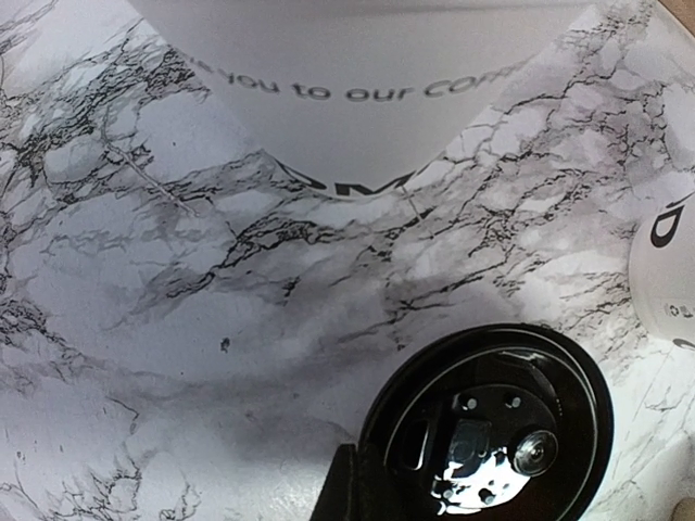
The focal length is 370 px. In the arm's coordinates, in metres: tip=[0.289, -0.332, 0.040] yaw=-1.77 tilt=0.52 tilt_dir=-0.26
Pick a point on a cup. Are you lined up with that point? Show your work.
Cup: at (662, 254)
Spot straight below the gripper: (354, 423)
Gap right in the image ≈ 0.117 m
Gap up in the image ≈ 0.057 m
Image right, in the arm's axes = (cos(yaw), sin(yaw)) = (cos(-1.77), sin(-1.77)) = (-0.198, -0.980)
Image up, in the arm's axes = (-sin(yaw), cos(yaw)) = (0.980, -0.198)
Move = gap right × image right + gap up × image up = 0.117 × (-0.198, -0.980) + 0.057 × (0.980, -0.198) = (0.033, -0.126) m
Target = tip + move = (0.289, -0.332) + (0.033, -0.126) = (0.322, -0.458) m
Length of the move = √(0.033² + (-0.126)²) = 0.130 m
Lined up (within 0.02 m)? 0.130 ≥ 0.02, so no
